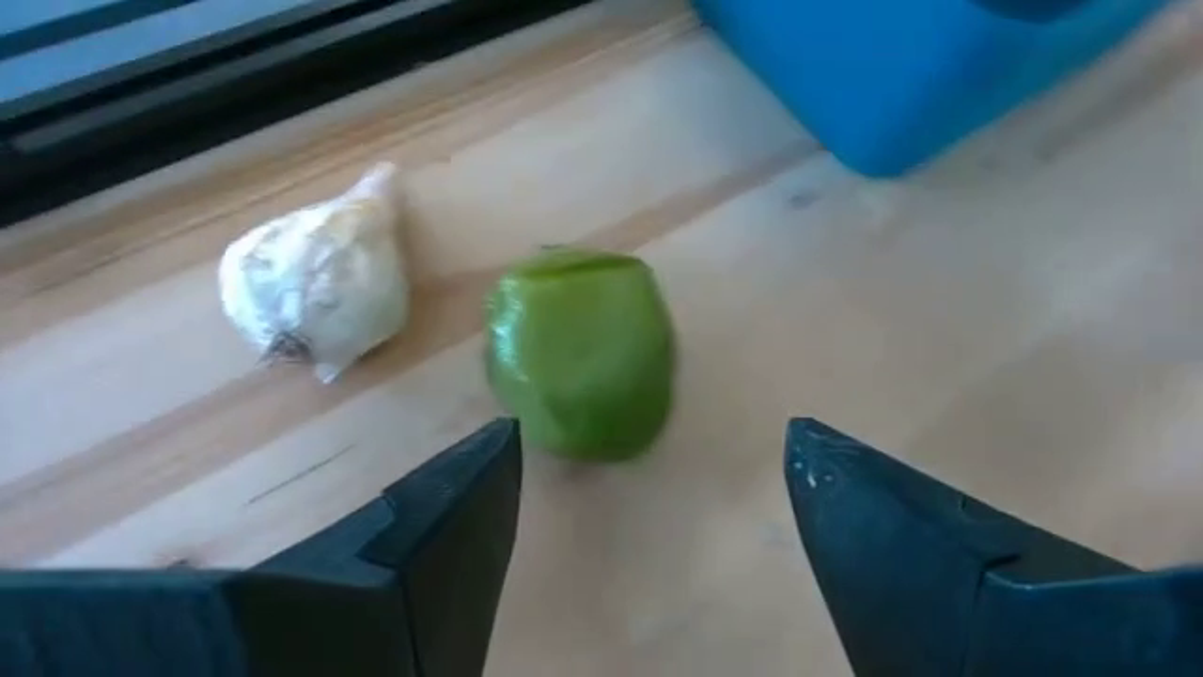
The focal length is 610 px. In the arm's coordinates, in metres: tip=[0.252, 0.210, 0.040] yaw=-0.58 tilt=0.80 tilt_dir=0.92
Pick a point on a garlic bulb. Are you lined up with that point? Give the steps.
Garlic bulb: pixel (311, 275)
Where the gripper would land, going straight down: (632, 503)
Offset right in the picture: about -0.074 m
Offset up in the picture: about 0.040 m
Picture right, in the arm's axes = (cos(yaw), sin(yaw)) = (cos(-0.58), sin(-0.58)) = (0.836, -0.548)
Picture up, in the arm's axes = (-sin(yaw), cos(yaw)) = (0.548, 0.836)
Move = offset right * picture right + offset up * picture up = -0.074 * (0.836, -0.548) + 0.040 * (0.548, 0.836) = (-0.040, 0.074) m
Target = tip + move = (0.252, 0.210) + (-0.040, 0.074) = (0.212, 0.284) m
Distance to move = sqrt((-0.040)^2 + 0.074^2) = 0.084 m
Lined up (within 0.02 m)? 0.084 >= 0.02, so no
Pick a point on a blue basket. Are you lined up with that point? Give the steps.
Blue basket: pixel (895, 74)
Where the gripper would land, going straight down: (632, 503)
Offset right in the picture: about 0.068 m
Offset up in the picture: about 0.106 m
Picture right, in the arm's axes = (cos(yaw), sin(yaw)) = (cos(-0.58), sin(-0.58)) = (0.836, -0.548)
Picture up, in the arm's axes = (-sin(yaw), cos(yaw)) = (0.548, 0.836)
Move = offset right * picture right + offset up * picture up = 0.068 * (0.836, -0.548) + 0.106 * (0.548, 0.836) = (0.115, 0.051) m
Target = tip + move = (0.252, 0.210) + (0.115, 0.051) = (0.367, 0.261) m
Distance to move = sqrt(0.115^2 + 0.051^2) = 0.126 m
Lined up (within 0.02 m)? 0.126 >= 0.02, so no
